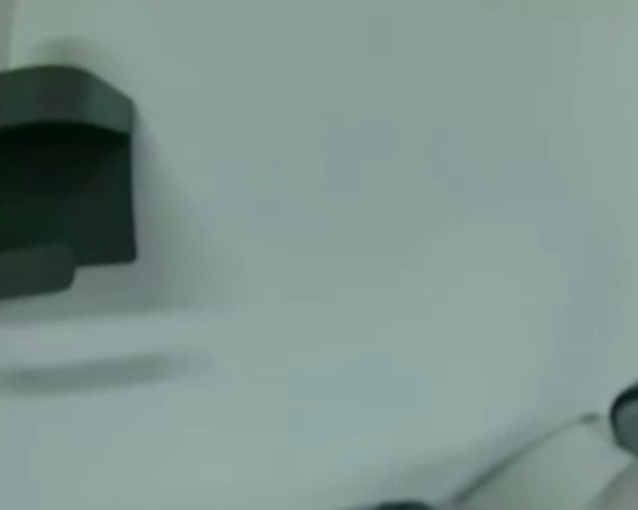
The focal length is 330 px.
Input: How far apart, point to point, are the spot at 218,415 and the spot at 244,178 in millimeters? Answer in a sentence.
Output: A string stretched from the spot at 218,415 to the spot at 244,178 would measure 181 mm.
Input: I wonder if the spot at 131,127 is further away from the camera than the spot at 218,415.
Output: nope
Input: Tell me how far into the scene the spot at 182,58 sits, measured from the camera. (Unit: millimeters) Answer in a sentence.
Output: The spot at 182,58 has a depth from the camera of 199 mm.
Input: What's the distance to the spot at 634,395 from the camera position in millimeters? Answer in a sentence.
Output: In this image, the depth of the spot at 634,395 is roughly 87 mm.
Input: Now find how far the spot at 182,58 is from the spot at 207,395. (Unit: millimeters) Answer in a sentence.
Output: The direct distance between the spot at 207,395 and the spot at 182,58 works out to 230 mm.
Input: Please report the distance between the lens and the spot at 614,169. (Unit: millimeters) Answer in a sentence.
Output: From the lens, the spot at 614,169 is about 313 mm away.
